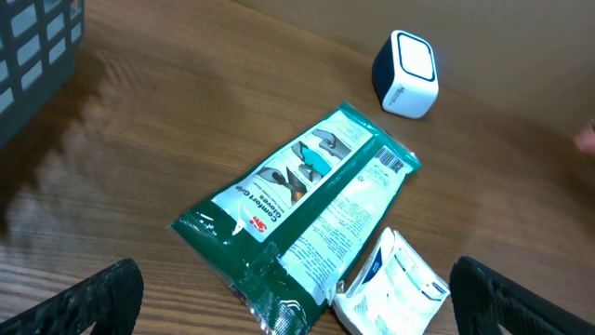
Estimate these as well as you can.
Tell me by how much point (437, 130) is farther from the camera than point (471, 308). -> In this image, point (437, 130) is behind point (471, 308) by roughly 0.448 metres.
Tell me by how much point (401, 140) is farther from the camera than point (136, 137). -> In this image, point (401, 140) is behind point (136, 137) by roughly 0.176 metres.
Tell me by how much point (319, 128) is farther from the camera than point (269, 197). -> In this image, point (319, 128) is behind point (269, 197) by roughly 0.098 metres.
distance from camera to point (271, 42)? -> The camera sees point (271, 42) at a depth of 0.496 metres.
